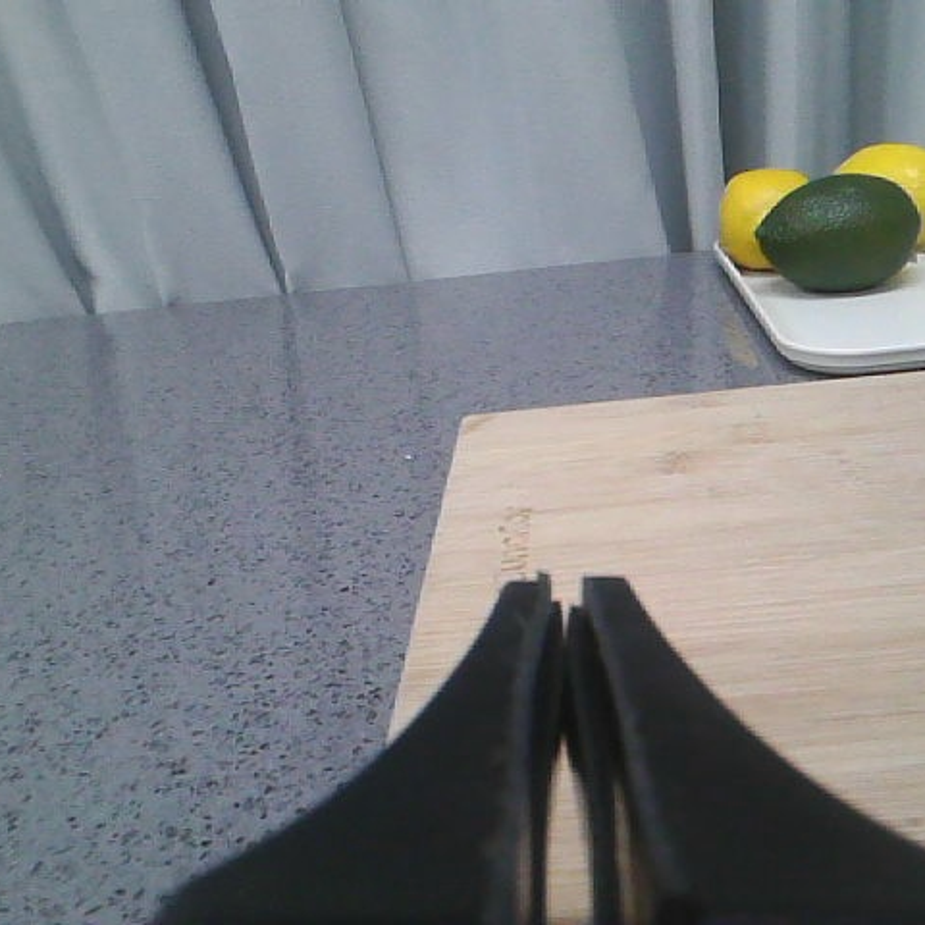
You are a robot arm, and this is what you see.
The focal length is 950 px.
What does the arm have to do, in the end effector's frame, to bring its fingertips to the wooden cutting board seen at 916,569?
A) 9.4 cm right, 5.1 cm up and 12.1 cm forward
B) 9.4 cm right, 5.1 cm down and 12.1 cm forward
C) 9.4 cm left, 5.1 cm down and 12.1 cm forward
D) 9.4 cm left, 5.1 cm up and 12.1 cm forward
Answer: B) 9.4 cm right, 5.1 cm down and 12.1 cm forward
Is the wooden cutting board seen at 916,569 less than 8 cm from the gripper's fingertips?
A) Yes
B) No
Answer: B) No
